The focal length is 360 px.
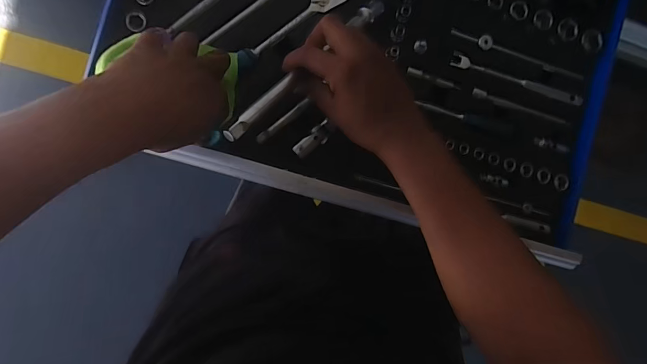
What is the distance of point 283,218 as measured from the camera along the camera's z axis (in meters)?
0.421

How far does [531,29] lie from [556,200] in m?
0.218

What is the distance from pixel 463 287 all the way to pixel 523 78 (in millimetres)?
295

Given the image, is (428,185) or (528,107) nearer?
(428,185)

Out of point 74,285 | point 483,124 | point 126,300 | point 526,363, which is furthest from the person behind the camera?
point 483,124

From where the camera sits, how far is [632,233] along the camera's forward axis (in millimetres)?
1296

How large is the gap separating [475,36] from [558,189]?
219 millimetres

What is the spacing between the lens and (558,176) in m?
0.457

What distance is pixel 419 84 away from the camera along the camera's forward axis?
1.451 ft

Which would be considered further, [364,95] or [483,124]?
[483,124]

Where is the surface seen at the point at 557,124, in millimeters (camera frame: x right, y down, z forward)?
(300, -74, 465)

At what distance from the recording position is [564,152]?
1.536 ft

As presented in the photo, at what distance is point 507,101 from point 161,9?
421mm

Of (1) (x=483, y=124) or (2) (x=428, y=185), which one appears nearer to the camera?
(2) (x=428, y=185)

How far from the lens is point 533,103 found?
45.7 cm

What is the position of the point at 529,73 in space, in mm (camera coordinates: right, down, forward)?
(268, -141, 470)

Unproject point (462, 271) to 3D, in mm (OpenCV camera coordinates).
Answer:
(126, 81, 328)

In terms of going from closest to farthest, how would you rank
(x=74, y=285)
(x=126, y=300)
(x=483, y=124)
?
(x=74, y=285) → (x=126, y=300) → (x=483, y=124)

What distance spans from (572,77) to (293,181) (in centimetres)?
39.5

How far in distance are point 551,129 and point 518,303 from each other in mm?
275

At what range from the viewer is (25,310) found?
32.4cm

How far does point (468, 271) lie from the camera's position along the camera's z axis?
0.322 meters

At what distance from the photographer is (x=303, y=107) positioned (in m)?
0.414
